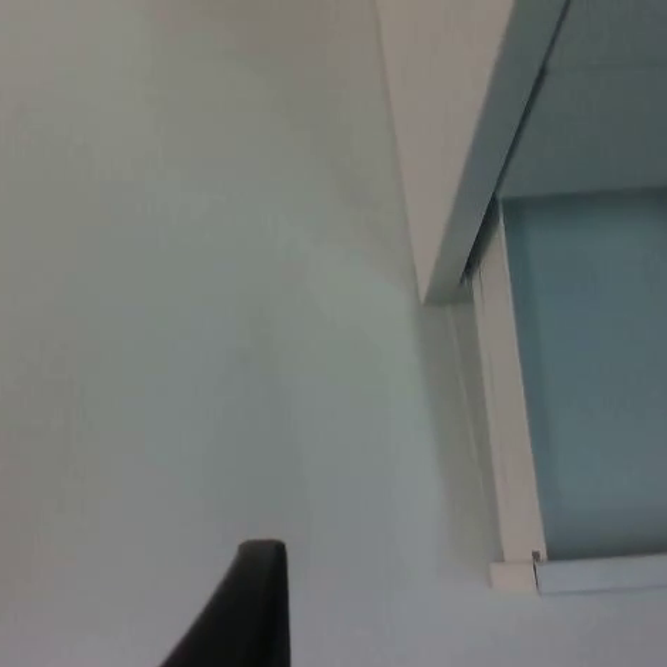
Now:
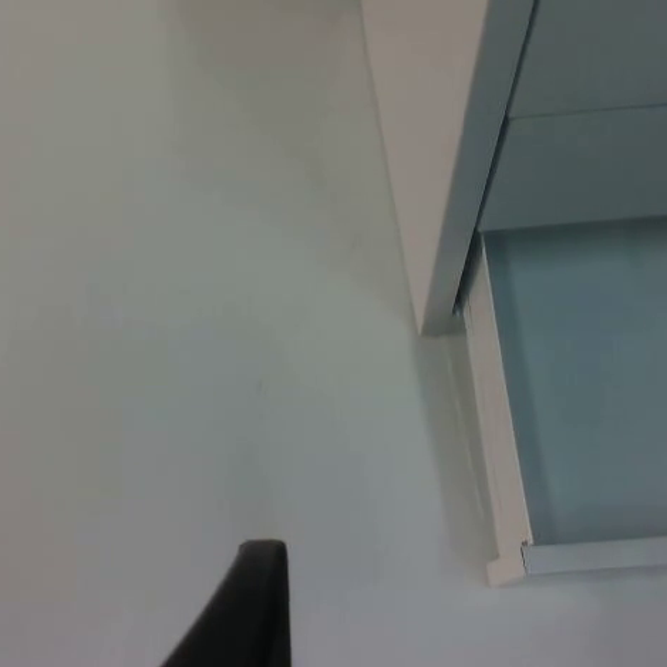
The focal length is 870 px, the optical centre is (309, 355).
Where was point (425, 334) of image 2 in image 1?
[429, 303]
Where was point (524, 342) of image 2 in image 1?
[539, 319]
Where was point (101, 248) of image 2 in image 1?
[70, 197]
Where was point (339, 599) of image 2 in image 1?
[327, 600]
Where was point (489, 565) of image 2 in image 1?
[493, 566]
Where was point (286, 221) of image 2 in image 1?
[278, 172]
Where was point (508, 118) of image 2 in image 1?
[543, 72]
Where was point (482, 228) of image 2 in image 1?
[502, 194]
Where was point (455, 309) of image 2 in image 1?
[464, 278]
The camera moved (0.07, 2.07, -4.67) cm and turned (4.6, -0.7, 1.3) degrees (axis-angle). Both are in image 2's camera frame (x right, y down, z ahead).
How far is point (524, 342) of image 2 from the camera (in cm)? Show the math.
In image 1: (539, 319)
Lens distortion: small
Without the rotation = (539, 319) rotated by (-4.6, 0.7, -1.3) degrees = (550, 384)
Shift in y = 384 - 342 = 42 px
Pixels from centre = 384 - 355 = 29 px
Depth = (focal length * move down - pixels from centre * move ahead) / shift = (870 * 2.07 - 29 * (-4.67)) / 42 = (1800.9 - (-135.43)) / 42 = 1936.33 / 42 = 46.1 cm
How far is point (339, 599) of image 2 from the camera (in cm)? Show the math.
In image 1: (327, 600)
Lens distortion: small
Without the rotation = (327, 600) rotated by (-4.6, 0.7, -1.3) degrees = (345, 677)
Shift in y = 677 - 599 = 78 px
Pixels from centre = 677 - 355 = 322 px
Depth = (focal length * move down - pixels from centre * move ahead) / shift = (870 * 2.07 - 322 * (-4.67)) / 78 = (1800.9 - (-1503.74)) / 78 = 3304.64 / 78 = 42.4 cm
